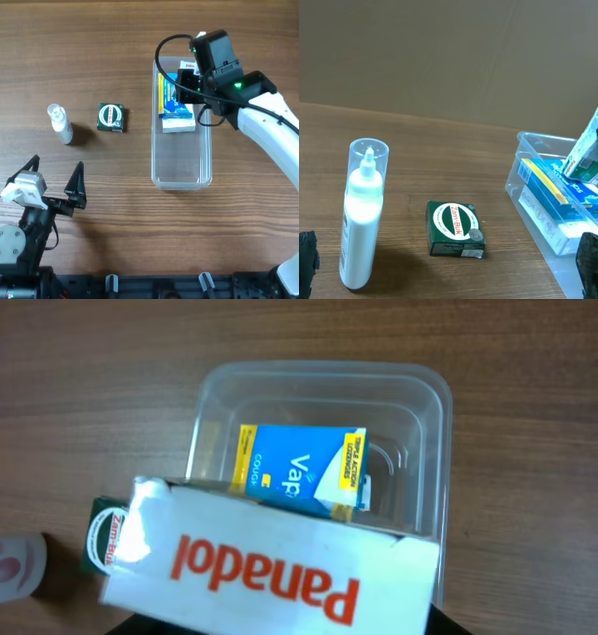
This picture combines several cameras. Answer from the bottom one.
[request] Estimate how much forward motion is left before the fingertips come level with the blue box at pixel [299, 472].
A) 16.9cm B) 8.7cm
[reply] B
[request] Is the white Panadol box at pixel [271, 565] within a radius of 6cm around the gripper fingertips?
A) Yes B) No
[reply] A
